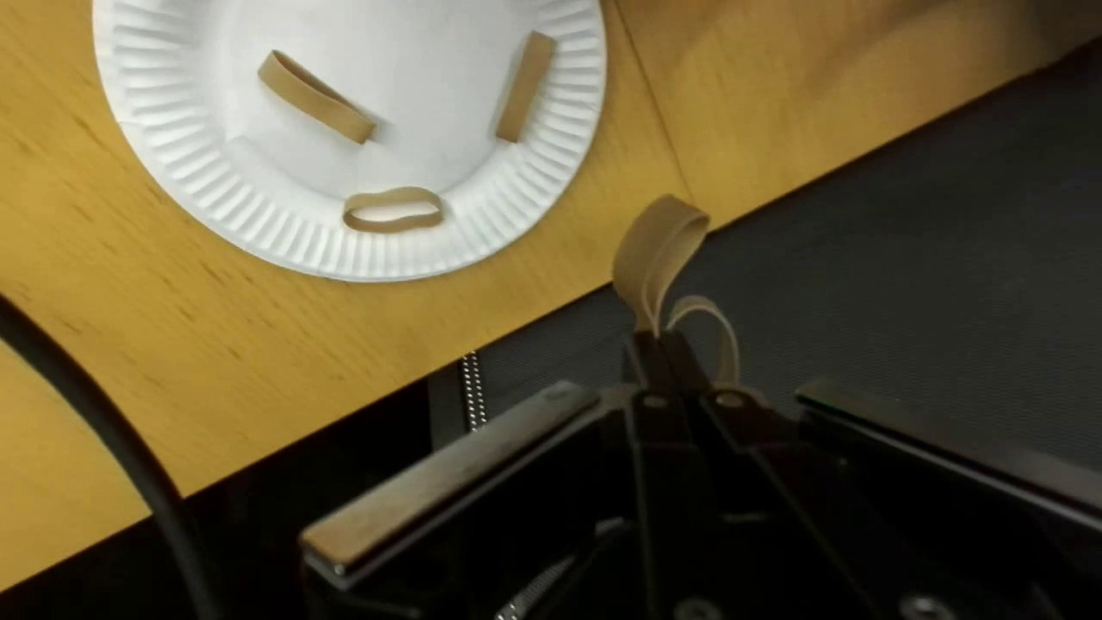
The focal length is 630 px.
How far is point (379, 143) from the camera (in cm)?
32.9
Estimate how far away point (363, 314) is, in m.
0.40
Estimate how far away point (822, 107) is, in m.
0.36
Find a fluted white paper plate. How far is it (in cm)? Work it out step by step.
Position in the image: (176, 143)
Opposite edges: (128, 141), (591, 141)
Apparent size = 591 - 128 = 463 px
Physical size ≈ 22.2 cm
Distance from the camera = focal length × physical size / apparent size = 630 × 22.2 / 463 = 30.2 cm
